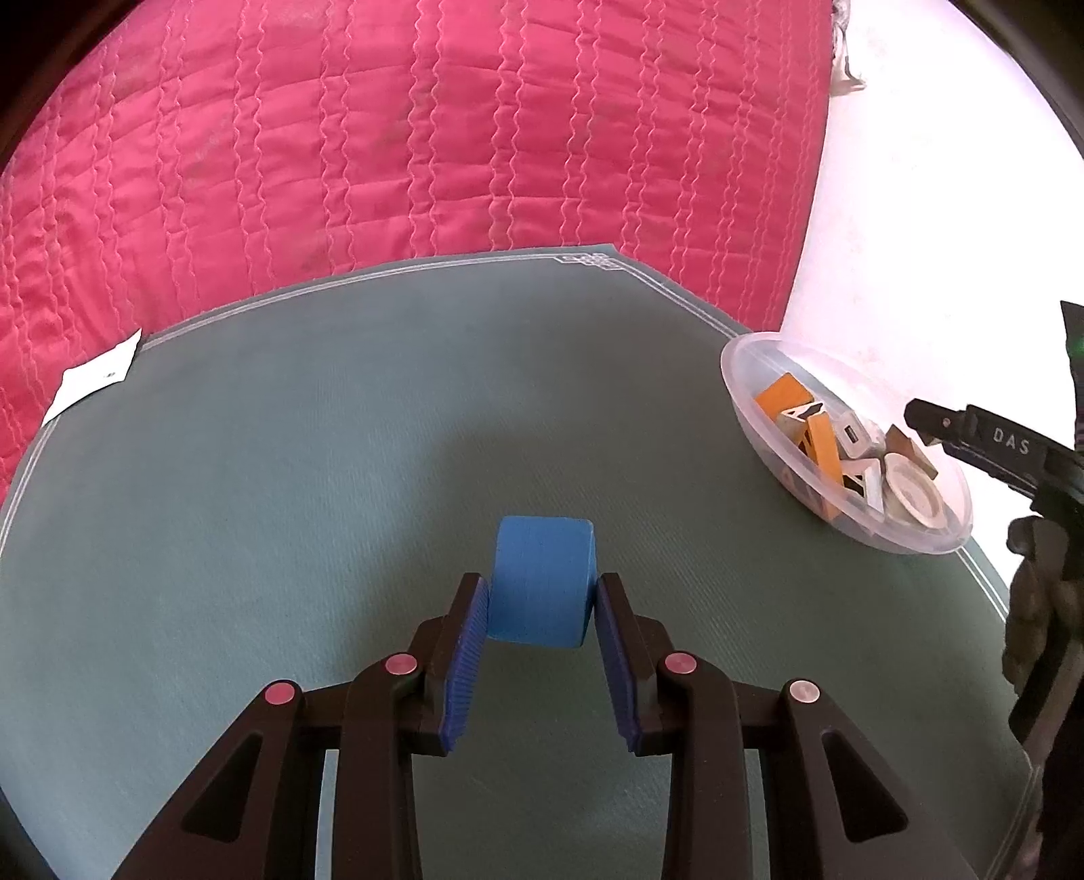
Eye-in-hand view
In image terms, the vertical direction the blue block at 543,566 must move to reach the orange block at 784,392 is up.
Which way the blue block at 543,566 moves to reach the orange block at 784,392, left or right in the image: right.
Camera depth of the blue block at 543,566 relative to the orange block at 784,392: closer.
